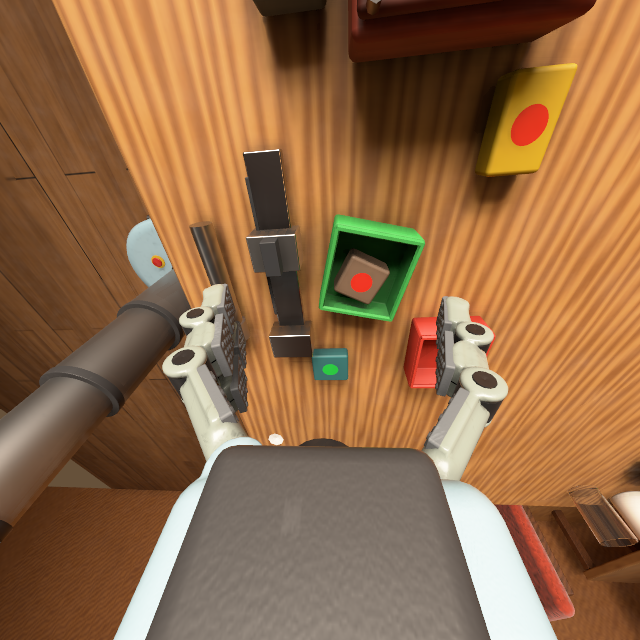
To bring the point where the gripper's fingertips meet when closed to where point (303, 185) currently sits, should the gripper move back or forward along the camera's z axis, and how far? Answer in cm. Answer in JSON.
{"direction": "forward", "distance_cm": 10.2}

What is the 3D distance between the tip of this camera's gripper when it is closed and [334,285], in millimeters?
143

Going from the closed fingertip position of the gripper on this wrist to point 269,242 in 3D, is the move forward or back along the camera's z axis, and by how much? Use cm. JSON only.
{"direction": "forward", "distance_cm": 8.8}

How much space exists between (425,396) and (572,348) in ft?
0.707

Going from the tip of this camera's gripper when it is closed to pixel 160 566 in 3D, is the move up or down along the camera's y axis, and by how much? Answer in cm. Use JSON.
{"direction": "down", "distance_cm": 4.6}

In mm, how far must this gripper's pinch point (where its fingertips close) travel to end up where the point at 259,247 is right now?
146

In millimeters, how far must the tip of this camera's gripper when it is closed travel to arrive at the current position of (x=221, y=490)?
119

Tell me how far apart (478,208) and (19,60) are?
142.7 cm

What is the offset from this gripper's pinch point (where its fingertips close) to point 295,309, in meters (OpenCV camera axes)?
(-0.041, -0.010, 0.177)

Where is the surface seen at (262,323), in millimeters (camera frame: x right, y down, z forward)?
(-84, 5, 354)

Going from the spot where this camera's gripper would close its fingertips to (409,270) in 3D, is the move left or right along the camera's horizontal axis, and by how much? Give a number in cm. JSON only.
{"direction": "right", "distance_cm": 8.3}

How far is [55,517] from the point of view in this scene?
2738 mm

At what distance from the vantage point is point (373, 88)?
203 mm

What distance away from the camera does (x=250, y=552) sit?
2.6cm

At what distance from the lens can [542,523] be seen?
231.7 centimetres

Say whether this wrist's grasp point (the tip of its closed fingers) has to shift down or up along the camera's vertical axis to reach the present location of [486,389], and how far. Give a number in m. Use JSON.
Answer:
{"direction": "down", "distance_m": 0.028}

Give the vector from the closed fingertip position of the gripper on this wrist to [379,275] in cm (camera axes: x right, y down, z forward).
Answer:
(5.6, -4.4, 12.0)

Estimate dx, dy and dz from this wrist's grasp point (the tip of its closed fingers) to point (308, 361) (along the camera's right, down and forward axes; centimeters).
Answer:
(-2.8, 7.2, 24.9)

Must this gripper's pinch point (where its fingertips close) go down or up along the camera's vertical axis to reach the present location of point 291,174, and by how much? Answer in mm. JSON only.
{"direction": "up", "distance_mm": 140}

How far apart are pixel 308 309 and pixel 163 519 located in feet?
11.805
